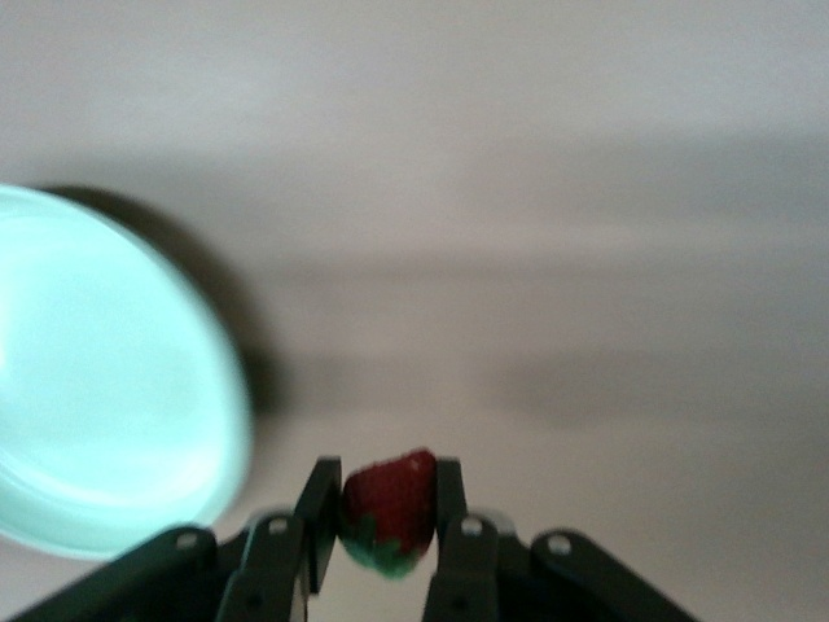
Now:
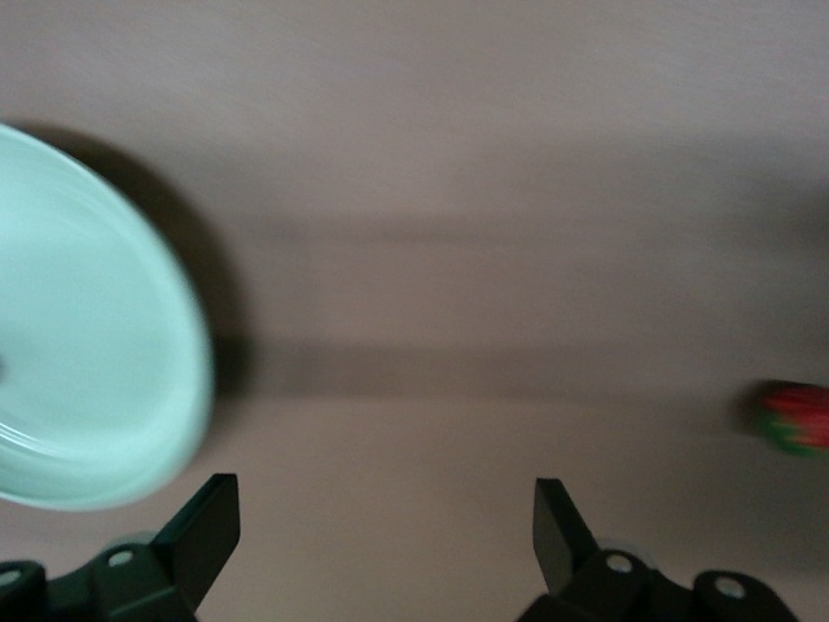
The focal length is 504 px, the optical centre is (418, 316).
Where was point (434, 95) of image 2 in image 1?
[466, 153]
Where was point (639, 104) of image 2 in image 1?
[676, 159]
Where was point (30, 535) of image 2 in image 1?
[62, 580]
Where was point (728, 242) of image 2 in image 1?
[771, 296]
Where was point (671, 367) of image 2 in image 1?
[712, 421]
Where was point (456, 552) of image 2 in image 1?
hidden
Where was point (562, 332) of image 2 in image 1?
[598, 386]
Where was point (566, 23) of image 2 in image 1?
[601, 81]
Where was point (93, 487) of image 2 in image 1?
[125, 538]
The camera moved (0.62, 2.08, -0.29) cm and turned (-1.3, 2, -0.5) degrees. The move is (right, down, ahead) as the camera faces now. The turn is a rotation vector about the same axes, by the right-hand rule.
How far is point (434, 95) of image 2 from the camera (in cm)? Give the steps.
In image 1: (466, 153)
Lens distortion: small
Without the rotation = (466, 153) rotated by (1.3, -2, 0.5) degrees = (450, 141)
Shift in y = 141 - 95 = 46 px
Pixels from centre = 141 - 316 = -175 px
Depth = (focal length * move down - pixels from centre * move ahead) / shift = (504 * 2.08 - (-175) * (-0.29)) / 46 = (1048.32 - 50.75) / 46 = 997.57 / 46 = 21.7 cm
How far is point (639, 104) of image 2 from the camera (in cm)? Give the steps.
In image 1: (676, 159)
Lens distortion: small
Without the rotation = (676, 159) rotated by (1.3, -2, 0.5) degrees = (657, 151)
Shift in y = 151 - 104 = 47 px
Pixels from centre = 151 - 316 = -165 px
Depth = (focal length * move down - pixels from centre * move ahead) / shift = (504 * 2.08 - (-165) * (-0.29)) / 47 = (1048.32 - 47.85) / 47 = 1000.47 / 47 = 21.3 cm
